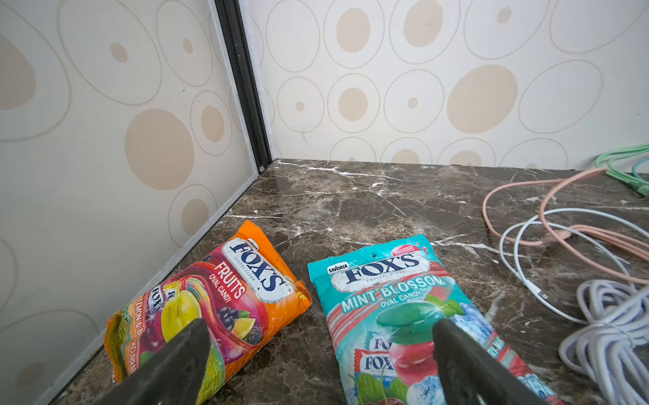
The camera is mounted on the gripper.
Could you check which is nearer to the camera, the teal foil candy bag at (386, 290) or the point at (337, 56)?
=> the teal foil candy bag at (386, 290)
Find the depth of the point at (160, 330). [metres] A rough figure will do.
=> around 0.18 metres
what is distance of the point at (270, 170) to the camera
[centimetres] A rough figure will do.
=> around 46 centimetres
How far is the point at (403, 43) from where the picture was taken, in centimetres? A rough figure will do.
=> around 38 centimetres
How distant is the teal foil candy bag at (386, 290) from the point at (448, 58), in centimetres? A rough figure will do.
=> around 38 centimetres
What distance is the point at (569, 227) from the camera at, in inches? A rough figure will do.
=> around 10 inches
